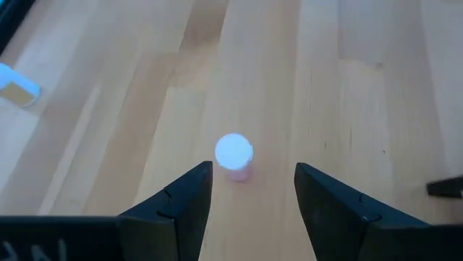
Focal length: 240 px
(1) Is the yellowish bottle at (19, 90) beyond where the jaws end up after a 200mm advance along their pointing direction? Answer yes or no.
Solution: No
